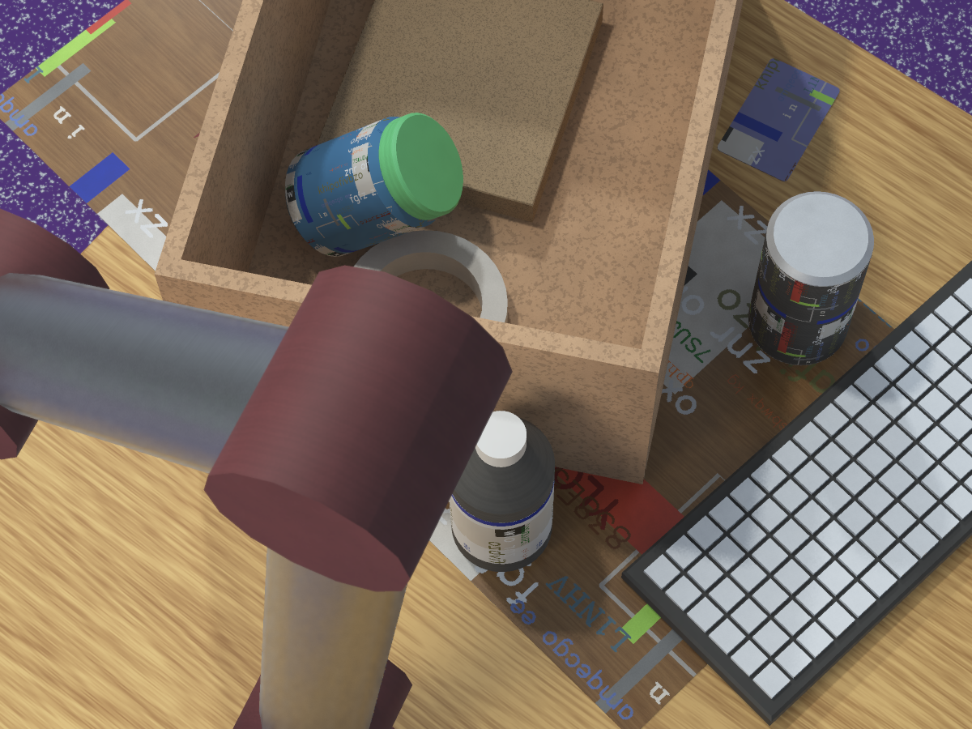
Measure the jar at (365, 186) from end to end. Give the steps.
True size ≈ 11.7 cm
Edge pixels: (290, 215), (458, 152)
Apparent size = sqrt((458 - 290)^2 + (215 - 152)^2) = 179 px
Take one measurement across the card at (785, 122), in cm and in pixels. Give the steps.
True size ≈ 5.3 cm
Edge pixels: (745, 99), (811, 138)
Apparent size = sqrt((811 - 745)^2 + (138 - 99)^2) = 77 px
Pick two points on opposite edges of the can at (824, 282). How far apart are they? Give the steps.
True size ≈ 6.4 cm
Edge pixels: (759, 266), (860, 291)
Apparent size = sqrt((860 - 759)^2 + (291 - 266)^2) = 104 px
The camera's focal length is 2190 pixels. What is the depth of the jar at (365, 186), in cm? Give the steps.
Depth = focal length * true size / apparent size = 2190 * 11.7 / 179 = 143.1 cm
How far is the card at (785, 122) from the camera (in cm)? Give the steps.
Depth = focal length * true size / apparent size = 2190 * 5.3 / 77 = 150.7 cm
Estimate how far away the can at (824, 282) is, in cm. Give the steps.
Depth = focal length * true size / apparent size = 2190 * 6.4 / 104 = 134.8 cm
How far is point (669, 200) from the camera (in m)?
1.489
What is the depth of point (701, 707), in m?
1.342
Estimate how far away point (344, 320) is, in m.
0.728
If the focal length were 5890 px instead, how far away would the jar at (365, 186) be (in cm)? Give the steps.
Depth = focal length * true size / apparent size = 5890 * 11.7 / 179 = 385.0 cm
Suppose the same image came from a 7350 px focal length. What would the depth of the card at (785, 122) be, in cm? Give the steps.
Depth = focal length * true size / apparent size = 7350 * 5.3 / 77 = 505.9 cm
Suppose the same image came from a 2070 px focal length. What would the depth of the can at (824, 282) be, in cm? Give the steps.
Depth = focal length * true size / apparent size = 2070 * 6.4 / 104 = 127.4 cm
